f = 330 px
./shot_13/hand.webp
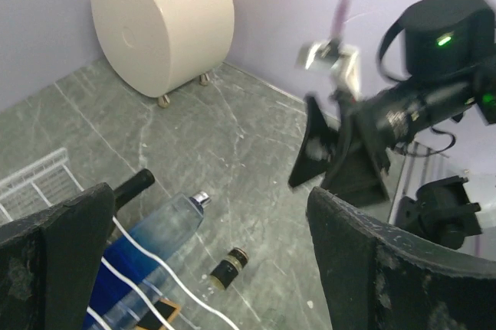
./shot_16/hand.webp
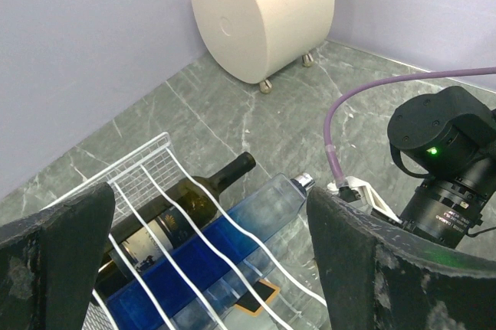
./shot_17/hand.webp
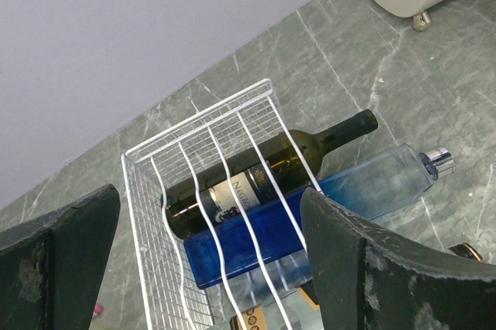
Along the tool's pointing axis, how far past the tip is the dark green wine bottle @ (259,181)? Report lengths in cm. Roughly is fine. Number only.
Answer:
15
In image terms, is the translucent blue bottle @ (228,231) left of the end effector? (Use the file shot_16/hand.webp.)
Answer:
nope
